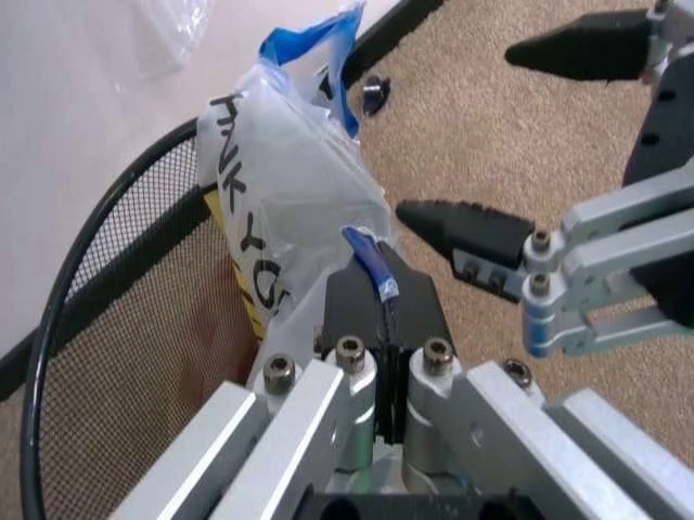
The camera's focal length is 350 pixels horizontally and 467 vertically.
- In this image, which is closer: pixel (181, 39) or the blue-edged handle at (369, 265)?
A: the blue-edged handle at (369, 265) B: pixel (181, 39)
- A: the blue-edged handle at (369, 265)
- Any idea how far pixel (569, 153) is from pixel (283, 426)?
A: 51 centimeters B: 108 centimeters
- A: 51 centimeters
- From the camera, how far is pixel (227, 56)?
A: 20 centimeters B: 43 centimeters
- B: 43 centimeters
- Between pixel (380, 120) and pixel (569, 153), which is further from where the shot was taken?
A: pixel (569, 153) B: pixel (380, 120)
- B: pixel (380, 120)
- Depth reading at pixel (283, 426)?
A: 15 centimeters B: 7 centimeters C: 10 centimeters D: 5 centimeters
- B: 7 centimeters
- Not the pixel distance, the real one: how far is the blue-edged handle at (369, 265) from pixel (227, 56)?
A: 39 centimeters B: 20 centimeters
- A: 39 centimeters
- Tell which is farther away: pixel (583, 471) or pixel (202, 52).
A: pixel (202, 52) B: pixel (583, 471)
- A: pixel (202, 52)
